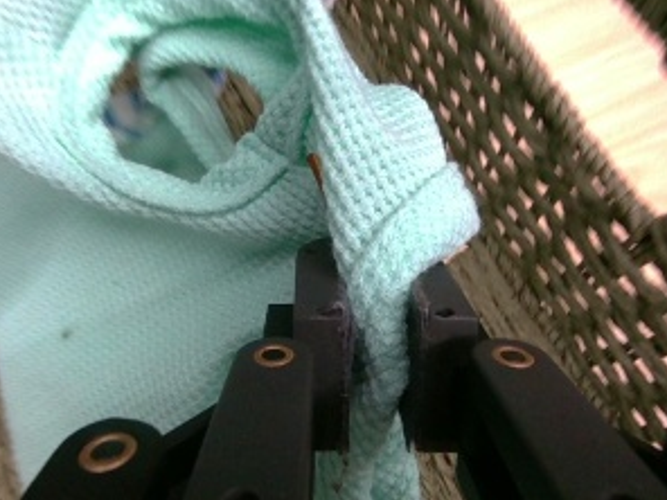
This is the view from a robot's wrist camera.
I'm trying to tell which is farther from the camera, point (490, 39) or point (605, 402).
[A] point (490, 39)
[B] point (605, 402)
B
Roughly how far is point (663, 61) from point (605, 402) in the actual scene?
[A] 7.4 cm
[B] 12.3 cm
B
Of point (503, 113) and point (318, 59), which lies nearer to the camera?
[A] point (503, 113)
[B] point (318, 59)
B
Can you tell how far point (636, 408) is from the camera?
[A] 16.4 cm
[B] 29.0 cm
A
